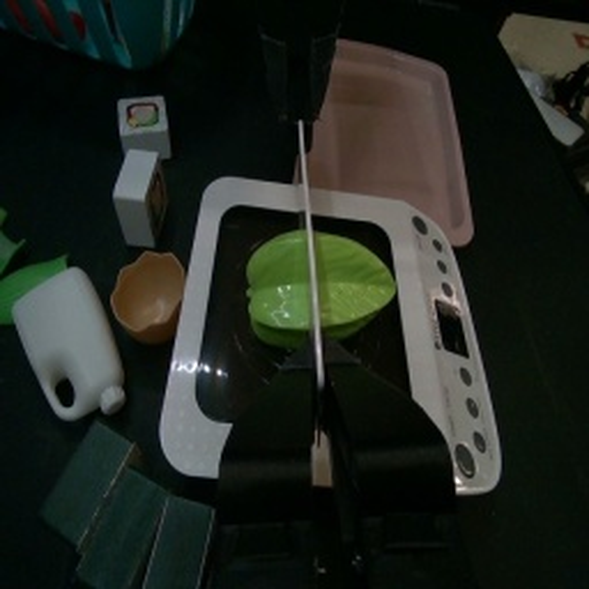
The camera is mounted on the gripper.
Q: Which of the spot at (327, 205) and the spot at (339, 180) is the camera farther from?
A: The spot at (339, 180)
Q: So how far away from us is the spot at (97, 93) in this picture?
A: 31.2 centimeters
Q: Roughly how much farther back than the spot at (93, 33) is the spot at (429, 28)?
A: 13.6 centimeters
